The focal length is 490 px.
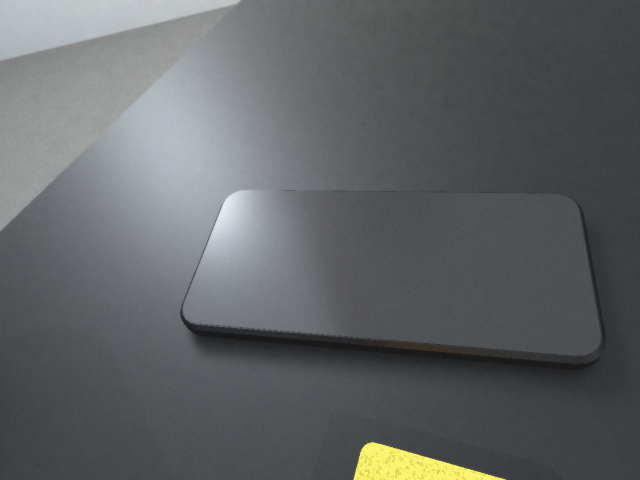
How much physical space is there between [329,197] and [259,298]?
0.188 feet

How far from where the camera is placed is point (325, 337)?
177mm

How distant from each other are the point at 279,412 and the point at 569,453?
0.092 m

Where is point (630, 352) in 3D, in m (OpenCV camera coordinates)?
(0.103, 0.037, 0.162)

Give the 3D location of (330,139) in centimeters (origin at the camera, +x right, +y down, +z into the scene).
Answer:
(0.6, -5.3, 25.6)

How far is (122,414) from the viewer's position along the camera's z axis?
0.181m

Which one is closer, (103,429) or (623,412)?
(623,412)

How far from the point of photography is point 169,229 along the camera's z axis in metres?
0.236

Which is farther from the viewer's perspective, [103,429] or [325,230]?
[325,230]

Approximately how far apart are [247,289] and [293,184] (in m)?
0.067

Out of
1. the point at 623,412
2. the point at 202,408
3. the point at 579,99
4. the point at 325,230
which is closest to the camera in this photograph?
the point at 623,412

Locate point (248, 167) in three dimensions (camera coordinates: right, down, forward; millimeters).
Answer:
(-37, -38, 254)

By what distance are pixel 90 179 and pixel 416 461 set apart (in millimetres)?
229

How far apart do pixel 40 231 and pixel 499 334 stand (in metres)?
0.226

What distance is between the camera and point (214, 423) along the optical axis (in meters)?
0.172

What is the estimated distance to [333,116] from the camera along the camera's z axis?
26.8 cm

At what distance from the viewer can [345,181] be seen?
9.26 inches

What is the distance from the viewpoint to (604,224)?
0.194 m

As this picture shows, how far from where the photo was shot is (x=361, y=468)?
13.1cm

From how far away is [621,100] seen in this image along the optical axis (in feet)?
0.774

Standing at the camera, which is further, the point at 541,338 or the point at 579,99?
the point at 579,99

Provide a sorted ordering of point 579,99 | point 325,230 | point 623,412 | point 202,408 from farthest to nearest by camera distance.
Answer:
point 579,99, point 325,230, point 202,408, point 623,412

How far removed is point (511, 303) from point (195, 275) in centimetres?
12.4
